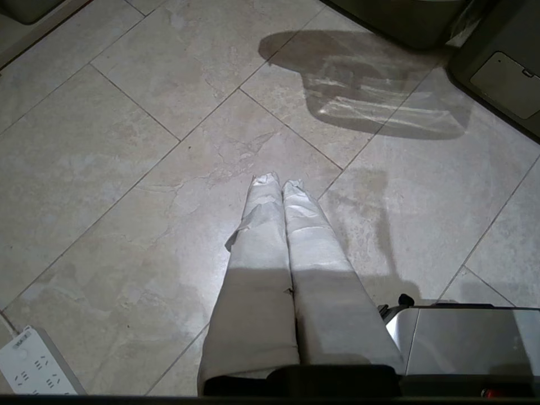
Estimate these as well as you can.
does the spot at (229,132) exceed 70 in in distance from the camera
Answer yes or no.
no
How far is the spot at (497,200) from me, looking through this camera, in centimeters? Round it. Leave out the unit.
89
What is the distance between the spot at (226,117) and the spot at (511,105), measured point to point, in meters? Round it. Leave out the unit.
0.69
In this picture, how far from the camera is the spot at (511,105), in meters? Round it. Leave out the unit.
0.91
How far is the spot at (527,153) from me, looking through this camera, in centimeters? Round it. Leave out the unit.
93
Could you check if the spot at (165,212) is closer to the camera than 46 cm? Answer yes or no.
no
